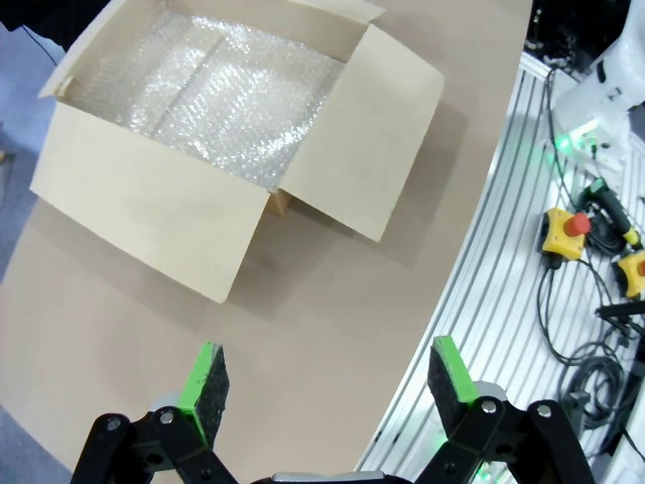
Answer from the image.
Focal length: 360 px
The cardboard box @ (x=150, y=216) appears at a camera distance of 36.6 centimeters.
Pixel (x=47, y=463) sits 80.8 centimeters from the camera.
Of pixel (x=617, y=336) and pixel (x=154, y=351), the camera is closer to pixel (x=154, y=351).
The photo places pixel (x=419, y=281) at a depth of 45.4 centimeters.
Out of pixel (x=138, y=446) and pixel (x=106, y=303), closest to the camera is pixel (x=138, y=446).
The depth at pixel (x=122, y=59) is 43.7 centimeters.
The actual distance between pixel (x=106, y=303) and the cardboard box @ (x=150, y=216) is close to 16.0 centimeters.
